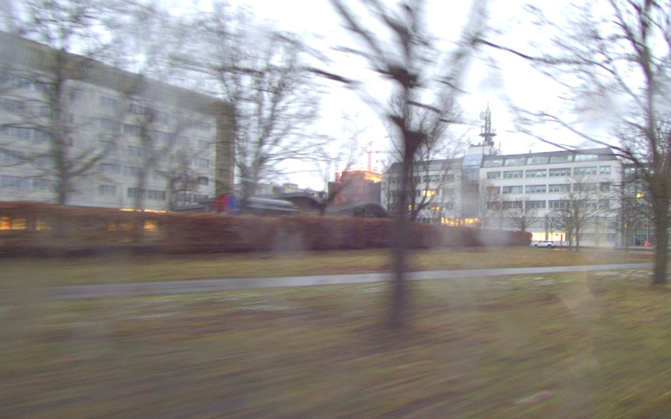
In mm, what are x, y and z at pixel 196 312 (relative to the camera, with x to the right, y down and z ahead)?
(-2181, 1586, 8016)

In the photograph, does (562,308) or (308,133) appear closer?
(562,308)

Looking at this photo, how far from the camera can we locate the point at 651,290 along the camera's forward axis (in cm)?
1226

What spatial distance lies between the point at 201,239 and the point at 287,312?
1529 cm

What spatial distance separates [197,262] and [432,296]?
10.4m

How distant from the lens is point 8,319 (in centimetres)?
736

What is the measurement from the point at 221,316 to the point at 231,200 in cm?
2489

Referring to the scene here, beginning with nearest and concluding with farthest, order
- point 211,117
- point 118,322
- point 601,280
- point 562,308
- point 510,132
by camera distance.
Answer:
point 118,322
point 211,117
point 562,308
point 510,132
point 601,280

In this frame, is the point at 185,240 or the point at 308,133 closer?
the point at 185,240

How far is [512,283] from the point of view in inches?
541

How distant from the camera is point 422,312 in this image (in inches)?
330

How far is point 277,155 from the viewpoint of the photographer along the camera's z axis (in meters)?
27.6

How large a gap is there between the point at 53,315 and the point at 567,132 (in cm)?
1332

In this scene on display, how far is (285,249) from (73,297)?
1829 centimetres

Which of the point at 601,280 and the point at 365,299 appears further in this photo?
the point at 601,280

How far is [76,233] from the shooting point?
18308 millimetres

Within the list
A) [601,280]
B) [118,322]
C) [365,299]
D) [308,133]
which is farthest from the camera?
[308,133]

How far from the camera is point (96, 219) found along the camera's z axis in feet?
62.2

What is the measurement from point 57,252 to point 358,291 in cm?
1292

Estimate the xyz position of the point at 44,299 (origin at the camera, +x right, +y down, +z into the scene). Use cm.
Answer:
(-500, 151, 897)

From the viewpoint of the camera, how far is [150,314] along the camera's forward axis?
7.91m

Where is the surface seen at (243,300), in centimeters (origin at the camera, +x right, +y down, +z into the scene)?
(-170, 164, 935)

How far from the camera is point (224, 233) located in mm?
23511
